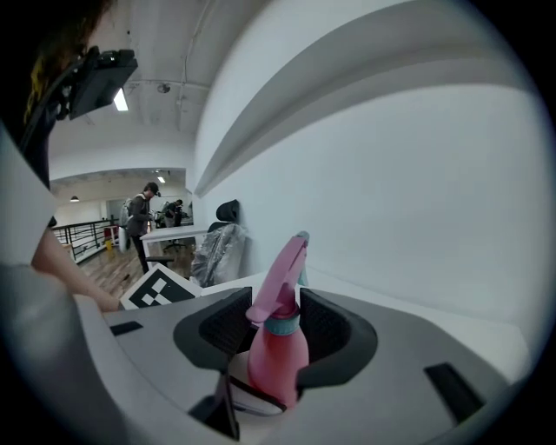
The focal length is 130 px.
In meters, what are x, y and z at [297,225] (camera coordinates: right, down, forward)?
(0.092, 0.002, 0.536)

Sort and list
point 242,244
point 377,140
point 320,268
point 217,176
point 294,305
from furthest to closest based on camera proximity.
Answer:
point 217,176, point 242,244, point 320,268, point 377,140, point 294,305

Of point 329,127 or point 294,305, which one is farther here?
point 329,127

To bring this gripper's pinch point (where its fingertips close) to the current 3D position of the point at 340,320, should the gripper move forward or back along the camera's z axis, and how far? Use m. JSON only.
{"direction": "back", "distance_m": 0.044}

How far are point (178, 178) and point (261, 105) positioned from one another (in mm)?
6230

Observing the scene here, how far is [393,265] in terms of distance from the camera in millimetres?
267

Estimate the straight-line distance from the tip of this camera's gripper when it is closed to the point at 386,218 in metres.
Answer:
0.35

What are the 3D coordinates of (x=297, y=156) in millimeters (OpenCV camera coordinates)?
(89, -277, 487)

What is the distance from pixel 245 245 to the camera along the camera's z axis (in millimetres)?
974

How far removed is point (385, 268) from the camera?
0.938 feet

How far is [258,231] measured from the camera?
799 mm

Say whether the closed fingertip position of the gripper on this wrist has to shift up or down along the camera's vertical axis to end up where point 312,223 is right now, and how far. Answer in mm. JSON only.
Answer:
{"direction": "up", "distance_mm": 57}

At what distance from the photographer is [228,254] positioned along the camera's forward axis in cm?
78.5

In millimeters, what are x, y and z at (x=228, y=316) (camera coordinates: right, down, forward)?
(-32, 62, 75)

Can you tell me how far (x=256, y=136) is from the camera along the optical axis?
27.39 inches

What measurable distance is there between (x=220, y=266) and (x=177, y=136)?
11.928 feet

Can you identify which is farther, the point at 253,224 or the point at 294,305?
the point at 253,224

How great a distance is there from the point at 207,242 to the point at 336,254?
0.96 meters

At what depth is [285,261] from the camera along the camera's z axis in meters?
0.10

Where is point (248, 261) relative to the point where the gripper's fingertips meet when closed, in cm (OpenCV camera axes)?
(-19.1, 21.8, 84.8)

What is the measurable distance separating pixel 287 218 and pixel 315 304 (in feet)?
1.65

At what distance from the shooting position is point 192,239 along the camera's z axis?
3.72 meters

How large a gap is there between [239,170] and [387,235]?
0.98 metres

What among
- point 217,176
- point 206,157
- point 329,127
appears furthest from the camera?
point 217,176

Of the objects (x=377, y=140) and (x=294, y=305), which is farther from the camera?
(x=377, y=140)

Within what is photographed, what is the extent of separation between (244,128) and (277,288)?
0.83m

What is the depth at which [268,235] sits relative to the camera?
2.367 ft
